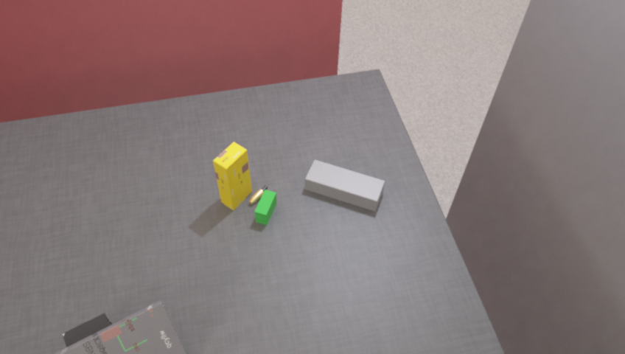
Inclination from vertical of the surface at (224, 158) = 90°
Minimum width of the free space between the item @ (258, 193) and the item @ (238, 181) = 8mm
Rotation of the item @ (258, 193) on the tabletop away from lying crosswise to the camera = 54°
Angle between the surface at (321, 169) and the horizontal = 0°
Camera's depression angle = 53°
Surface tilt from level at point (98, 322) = 0°
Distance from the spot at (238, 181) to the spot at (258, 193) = 49mm
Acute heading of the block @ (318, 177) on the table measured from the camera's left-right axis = 21°
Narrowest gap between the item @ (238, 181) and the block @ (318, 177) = 76mm
